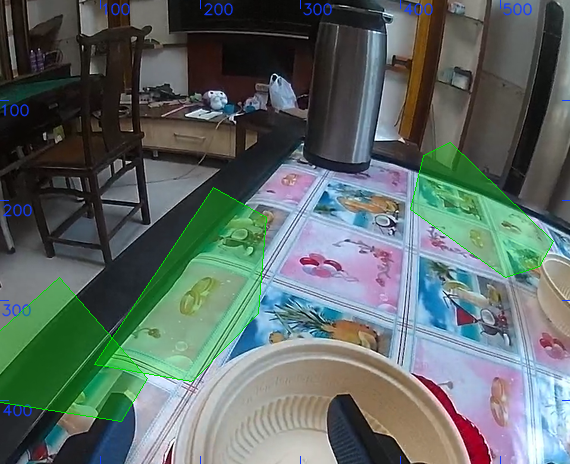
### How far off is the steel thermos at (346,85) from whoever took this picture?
0.57m

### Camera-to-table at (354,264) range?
0.40m

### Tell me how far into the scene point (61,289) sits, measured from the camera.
1.32m

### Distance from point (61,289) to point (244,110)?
1.67m

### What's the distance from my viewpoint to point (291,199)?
0.51m

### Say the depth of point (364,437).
0.09m

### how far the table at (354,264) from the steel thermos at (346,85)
0.33m

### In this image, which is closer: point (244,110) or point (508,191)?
Point (508,191)

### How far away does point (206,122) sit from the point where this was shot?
2.27m

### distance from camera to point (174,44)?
2.46m

